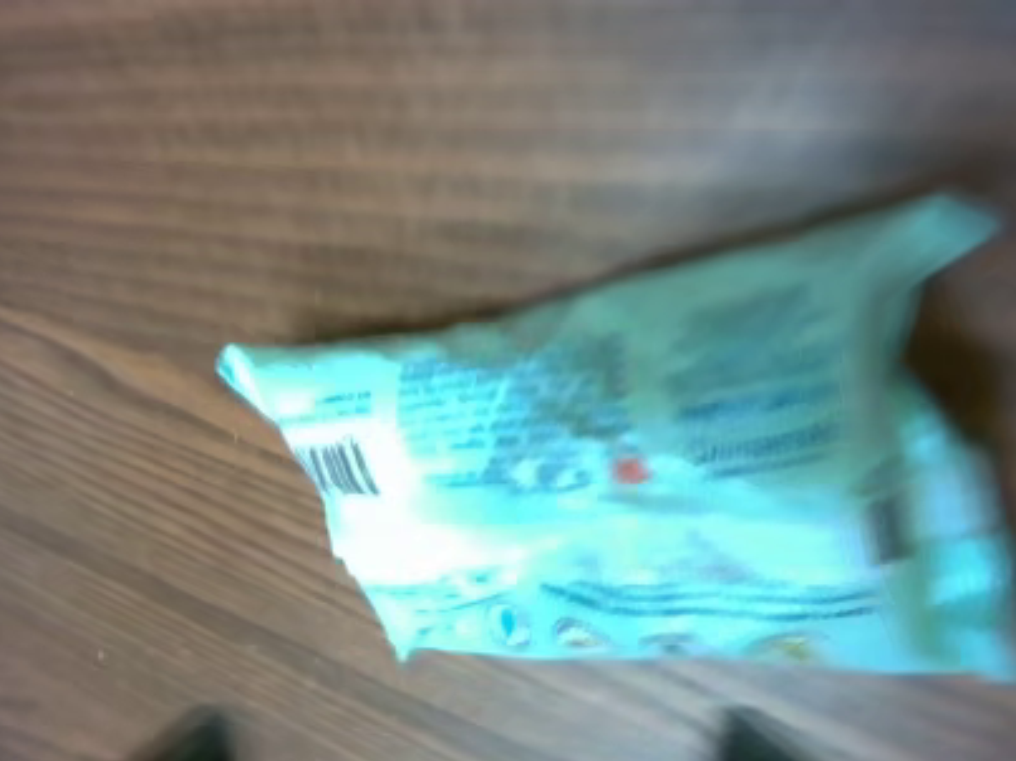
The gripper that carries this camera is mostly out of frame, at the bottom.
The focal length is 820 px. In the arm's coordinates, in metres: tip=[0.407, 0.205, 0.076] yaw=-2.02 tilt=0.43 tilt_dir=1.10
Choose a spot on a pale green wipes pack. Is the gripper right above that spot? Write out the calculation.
Pale green wipes pack: at (646, 469)
Going straight down, the gripper lands at: (598, 542)
Gap right in the image ≈ 0.007 m
Gap up in the image ≈ 0.017 m
Image right, in the arm's axes = (cos(yaw), sin(yaw)) = (cos(-2.02), sin(-2.02)) = (-0.434, -0.901)
Image up, in the arm's axes = (-sin(yaw), cos(yaw)) = (0.901, -0.434)
Move = gap right * image right + gap up * image up = 0.007 * (-0.434, -0.901) + 0.017 * (0.901, -0.434) = (0.012, -0.014) m
New position = tip + move = (0.407, 0.205) + (0.012, -0.014) = (0.419, 0.191) m
Distance to move = sqrt(0.012^2 + (-0.014)^2) = 0.018 m
Lined up (within 0.02 m)? 0.018 < 0.02, so yes
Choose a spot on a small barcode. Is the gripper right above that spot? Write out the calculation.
Small barcode: at (334, 462)
Going straight down, the gripper lands at: (598, 542)
Gap right in the image ≈ -0.051 m
Gap up in the image ≈ 0.007 m
Image right, in the arm's axes = (cos(yaw), sin(yaw)) = (cos(-2.02), sin(-2.02)) = (-0.434, -0.901)
Image up, in the arm's axes = (-sin(yaw), cos(yaw)) = (0.901, -0.434)
Move = gap right * image right + gap up * image up = -0.051 * (-0.434, -0.901) + 0.007 * (0.901, -0.434) = (0.028, 0.043) m
New position = tip + move = (0.407, 0.205) + (0.028, 0.043) = (0.435, 0.248) m
Distance to move = sqrt(0.028^2 + 0.043^2) = 0.051 m
Lined up (within 0.02 m)? 0.051 >= 0.02, so no
